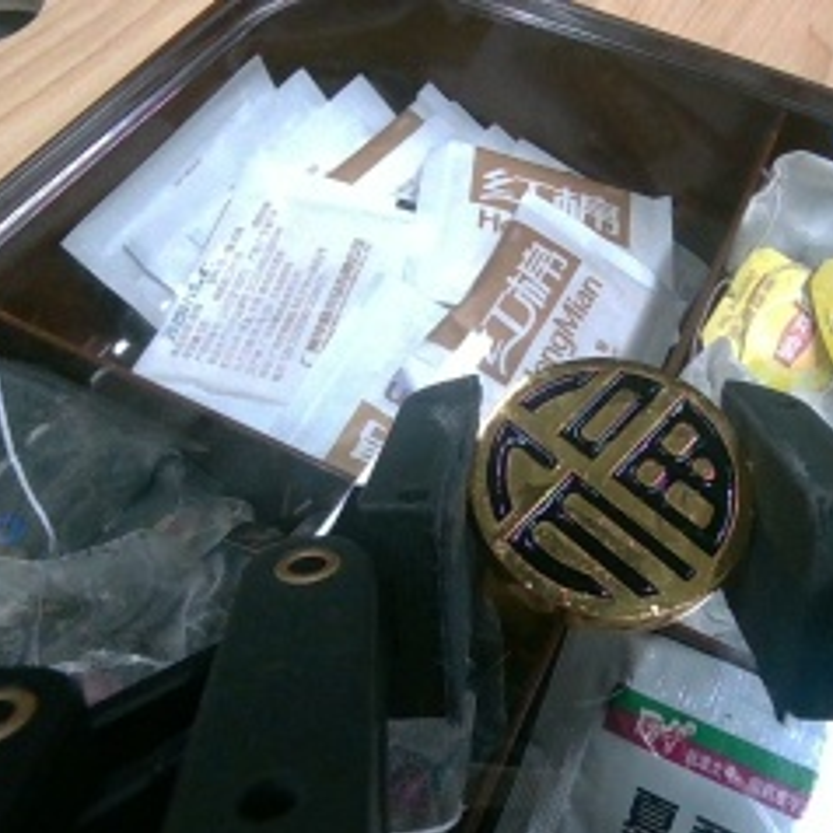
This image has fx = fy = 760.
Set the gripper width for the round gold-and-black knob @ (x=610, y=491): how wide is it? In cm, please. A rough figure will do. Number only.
3
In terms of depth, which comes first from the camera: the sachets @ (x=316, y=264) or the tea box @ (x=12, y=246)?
tea box
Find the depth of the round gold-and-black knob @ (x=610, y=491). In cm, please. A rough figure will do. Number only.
9
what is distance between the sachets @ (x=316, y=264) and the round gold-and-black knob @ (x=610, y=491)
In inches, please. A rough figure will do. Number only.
4
